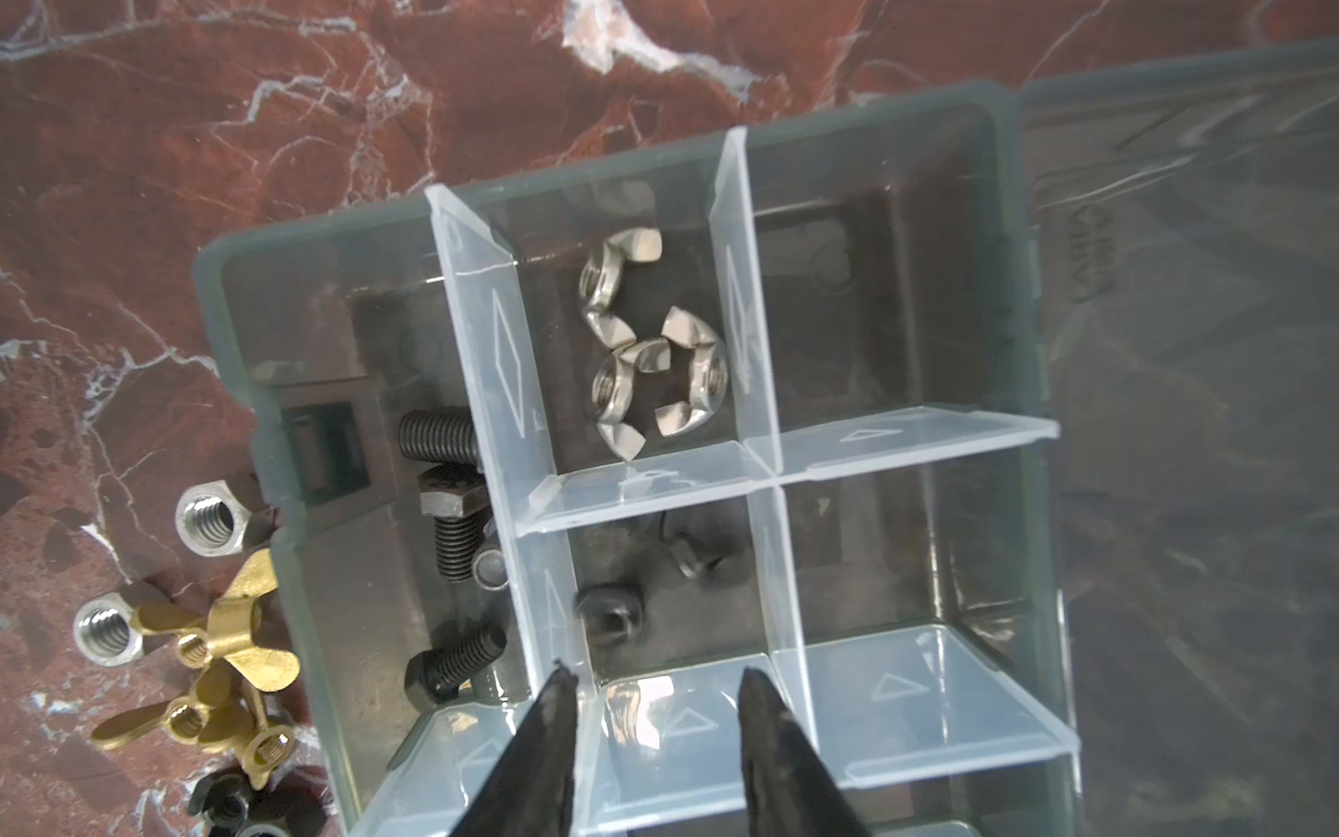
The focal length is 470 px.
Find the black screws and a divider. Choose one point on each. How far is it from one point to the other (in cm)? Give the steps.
Black screws: pixel (437, 434), depth ≈ 14.9 cm
Divider: pixel (538, 580), depth ≈ 12.1 cm
Difference in the image plane ≈ 5.2 cm
Depth difference = 14.9 - 12.1 = 2.8 cm
Total distance = √(difference in the image plane² + depth difference²) = √(5.2² + 2.8²) = 5.9 cm
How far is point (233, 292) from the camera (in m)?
0.119
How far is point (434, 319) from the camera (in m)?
0.162
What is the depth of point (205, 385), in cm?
16.6
